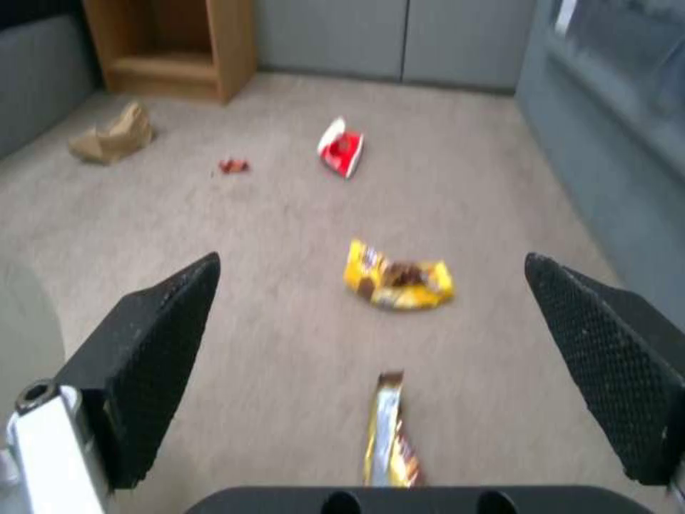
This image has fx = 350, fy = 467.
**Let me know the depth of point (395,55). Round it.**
115 cm

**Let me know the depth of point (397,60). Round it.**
116 cm

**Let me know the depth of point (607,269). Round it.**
56 cm

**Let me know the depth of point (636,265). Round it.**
51 cm

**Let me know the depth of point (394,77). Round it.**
118 cm

